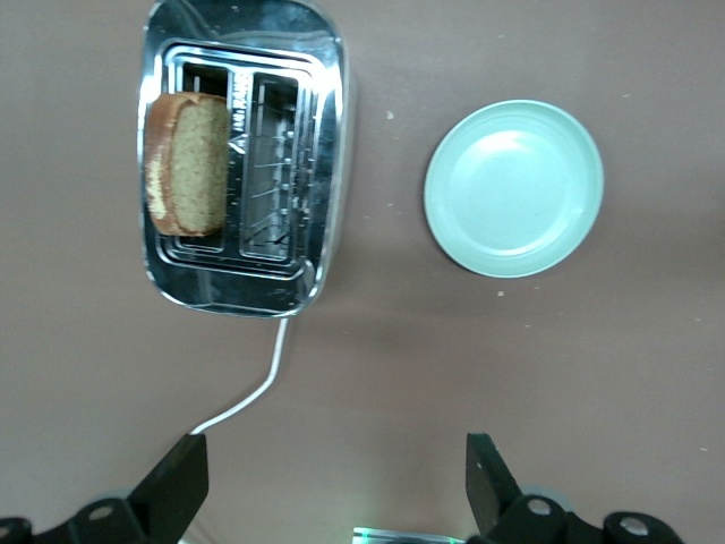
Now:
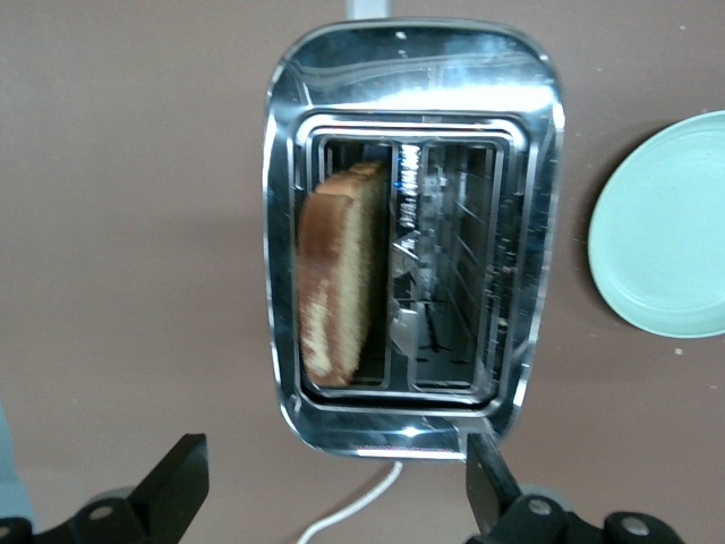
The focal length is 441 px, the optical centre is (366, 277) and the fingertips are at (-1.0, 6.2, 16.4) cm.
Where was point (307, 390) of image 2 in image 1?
[165, 251]
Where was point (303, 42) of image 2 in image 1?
out of view
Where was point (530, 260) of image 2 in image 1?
[321, 163]
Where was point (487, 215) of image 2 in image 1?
[294, 131]
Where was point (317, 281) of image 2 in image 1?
[155, 146]
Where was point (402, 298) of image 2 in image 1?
[234, 185]
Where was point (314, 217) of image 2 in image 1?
[159, 104]
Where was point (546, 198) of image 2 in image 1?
[332, 120]
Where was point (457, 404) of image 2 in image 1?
[273, 270]
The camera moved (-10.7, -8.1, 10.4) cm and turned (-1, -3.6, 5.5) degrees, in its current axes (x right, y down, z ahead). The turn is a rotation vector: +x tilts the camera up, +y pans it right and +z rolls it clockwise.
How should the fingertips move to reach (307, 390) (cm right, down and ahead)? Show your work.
Same point in image 1: (165, 251)
Lens distortion: small
Corrected for the turn = (165, 251) rotated by (1, 3.6, -5.5) degrees = (196, 262)
Disparity in y = 262 − 390 = -128 px
Pixels from centre = 262 − 277 = -15 px
Depth = (focal length × move down − pixels from centre × move ahead) / disparity = (441 × (-8.1) − (-15) × 10.4) / (-128) = (-3572.1 − (-156)) / (-128) = -3416.1 / (-128) = 26.7 cm
Right of the camera = (x − centre x) × depth / focal length = (307 − 366) × 26.7 / 441 = -3.6 cm
Down from the camera = (y − centre y) × depth / focal length = (390 − 277) × 26.7 / 441 = 6.8 cm
Offset = (right, down, depth) − fingertips = (-3.6, 6.8, 26.7) − (-1.0, 6.2, 16.4) = (-2.6, 0.6, 10.3) cm
Between the fingers? no
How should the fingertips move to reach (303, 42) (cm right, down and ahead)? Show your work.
Same point in image 1: out of view, so can't triangulate
Estimated depth ≈ 20.7 cm
Right of the camera = (x − centre x) × depth / focal length = (303 − 366) × 20.7 / 441 = -3.0 cm
Down from the camera = (y − centre y) × depth / focal length = (42 − 277) × 20.7 / 441 = -11.0 cm
Offset = (right, down, depth) − fingertips = (-3.0, -11.0, 20.7) − (-1.0, 6.2, 16.4) = (-2.0, -17.2, 4.3) cm
Between the fingers? no
